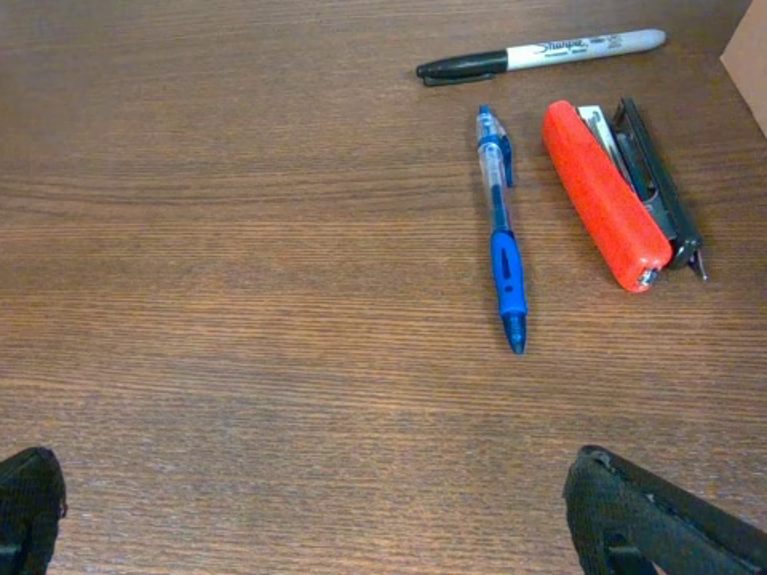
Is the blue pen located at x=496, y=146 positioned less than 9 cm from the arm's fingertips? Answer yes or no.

No

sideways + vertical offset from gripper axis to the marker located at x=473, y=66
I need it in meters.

Right: 0.087 m, up: 0.056 m

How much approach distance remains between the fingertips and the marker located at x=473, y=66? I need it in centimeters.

25.1 cm

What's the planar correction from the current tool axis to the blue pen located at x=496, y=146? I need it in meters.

Right: 0.088 m, up: 0.022 m

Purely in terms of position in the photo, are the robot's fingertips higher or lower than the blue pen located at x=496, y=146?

Lower

